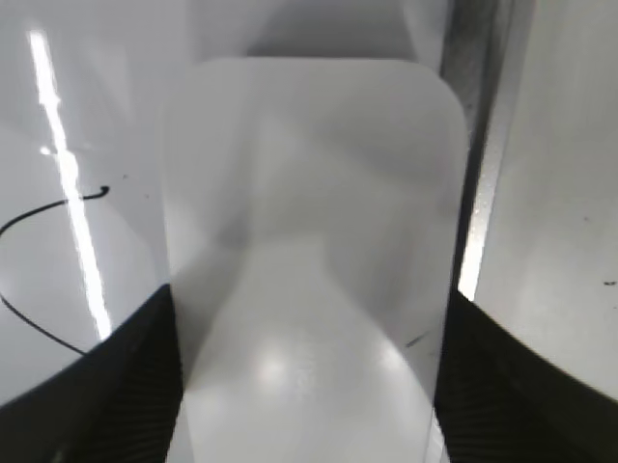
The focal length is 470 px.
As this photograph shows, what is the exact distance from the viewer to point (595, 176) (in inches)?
5.15

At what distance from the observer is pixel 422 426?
0.117 metres

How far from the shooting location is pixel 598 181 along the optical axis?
0.432ft

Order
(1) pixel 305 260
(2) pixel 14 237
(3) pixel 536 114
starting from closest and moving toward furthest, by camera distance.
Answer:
1. (1) pixel 305 260
2. (3) pixel 536 114
3. (2) pixel 14 237

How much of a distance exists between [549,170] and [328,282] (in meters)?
0.073

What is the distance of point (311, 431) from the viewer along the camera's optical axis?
11.8 cm

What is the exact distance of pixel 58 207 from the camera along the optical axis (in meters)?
0.143

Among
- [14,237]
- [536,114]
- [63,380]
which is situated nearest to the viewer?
[63,380]

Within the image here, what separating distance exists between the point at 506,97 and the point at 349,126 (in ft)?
0.174

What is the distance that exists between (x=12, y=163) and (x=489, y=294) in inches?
5.88

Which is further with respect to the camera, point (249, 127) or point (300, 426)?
point (300, 426)

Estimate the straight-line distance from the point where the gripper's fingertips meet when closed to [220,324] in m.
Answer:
0.024

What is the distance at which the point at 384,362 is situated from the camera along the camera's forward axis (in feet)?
0.361

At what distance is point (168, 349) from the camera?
9.9 cm

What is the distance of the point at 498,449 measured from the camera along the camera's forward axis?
7.6cm

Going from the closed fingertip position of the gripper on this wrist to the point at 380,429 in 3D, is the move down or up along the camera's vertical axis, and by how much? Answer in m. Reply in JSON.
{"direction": "down", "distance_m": 0.028}

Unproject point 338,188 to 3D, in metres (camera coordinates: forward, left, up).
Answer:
(0.095, -0.005, 0.005)

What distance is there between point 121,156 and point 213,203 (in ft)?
0.170

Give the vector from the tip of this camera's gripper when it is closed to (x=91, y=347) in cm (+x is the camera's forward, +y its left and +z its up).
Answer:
(4.7, 7.6, -2.2)

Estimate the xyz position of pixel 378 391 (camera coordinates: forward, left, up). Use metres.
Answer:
(0.114, -0.016, -0.042)

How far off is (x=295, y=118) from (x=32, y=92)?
0.082m

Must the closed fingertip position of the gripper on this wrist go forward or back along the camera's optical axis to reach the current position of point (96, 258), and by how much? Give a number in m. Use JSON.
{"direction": "forward", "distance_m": 0.029}

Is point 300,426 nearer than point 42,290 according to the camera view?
Yes

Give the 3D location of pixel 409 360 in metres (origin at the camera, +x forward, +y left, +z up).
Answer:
(0.109, -0.023, -0.034)

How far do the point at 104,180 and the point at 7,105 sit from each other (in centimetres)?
3.2

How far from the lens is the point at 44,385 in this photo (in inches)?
3.01
